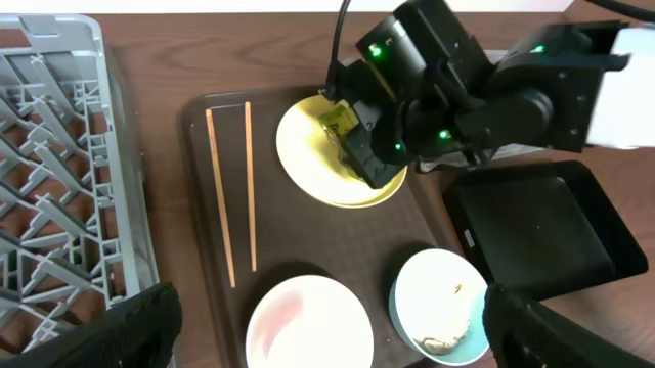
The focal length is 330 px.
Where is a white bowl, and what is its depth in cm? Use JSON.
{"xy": [310, 331], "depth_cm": 34.5}
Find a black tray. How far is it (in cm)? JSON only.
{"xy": [351, 245], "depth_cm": 41.1}
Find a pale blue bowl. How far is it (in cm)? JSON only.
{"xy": [469, 351], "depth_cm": 35.6}
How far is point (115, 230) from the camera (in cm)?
34.6
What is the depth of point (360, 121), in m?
0.337
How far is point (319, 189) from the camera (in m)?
0.433
